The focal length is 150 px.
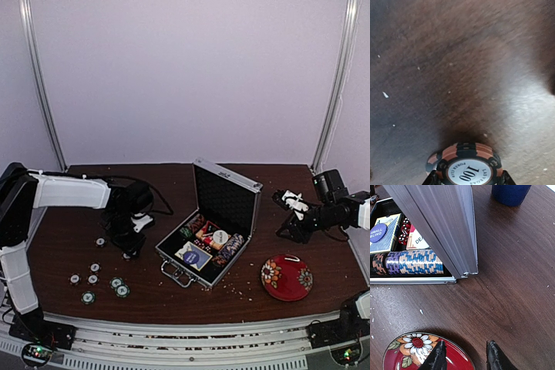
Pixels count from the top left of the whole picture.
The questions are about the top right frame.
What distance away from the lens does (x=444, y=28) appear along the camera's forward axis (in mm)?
73

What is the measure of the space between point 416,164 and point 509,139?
7.1cm

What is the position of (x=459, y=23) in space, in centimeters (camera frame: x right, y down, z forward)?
(-0.2, -3.4, 7.2)

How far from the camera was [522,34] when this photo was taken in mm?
72

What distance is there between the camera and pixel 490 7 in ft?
0.224

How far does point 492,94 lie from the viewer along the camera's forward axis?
83mm

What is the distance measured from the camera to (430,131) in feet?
0.308

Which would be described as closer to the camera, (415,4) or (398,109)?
(415,4)

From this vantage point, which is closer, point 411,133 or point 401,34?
point 401,34

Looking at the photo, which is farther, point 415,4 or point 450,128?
point 450,128

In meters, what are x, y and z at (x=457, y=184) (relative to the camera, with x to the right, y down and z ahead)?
(-0.003, 0.057, 0.084)

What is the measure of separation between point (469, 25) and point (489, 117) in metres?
0.052

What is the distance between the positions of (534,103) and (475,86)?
0.119ft

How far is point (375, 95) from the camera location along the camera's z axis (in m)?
0.088

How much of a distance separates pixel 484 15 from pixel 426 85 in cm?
4.8

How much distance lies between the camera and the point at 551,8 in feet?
0.213

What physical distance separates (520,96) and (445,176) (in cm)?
6.5

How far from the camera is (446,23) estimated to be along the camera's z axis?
72 mm

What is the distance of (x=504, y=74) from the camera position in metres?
0.079

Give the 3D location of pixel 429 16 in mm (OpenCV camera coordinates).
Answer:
(-17, -39, 71)

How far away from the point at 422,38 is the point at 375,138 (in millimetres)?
80
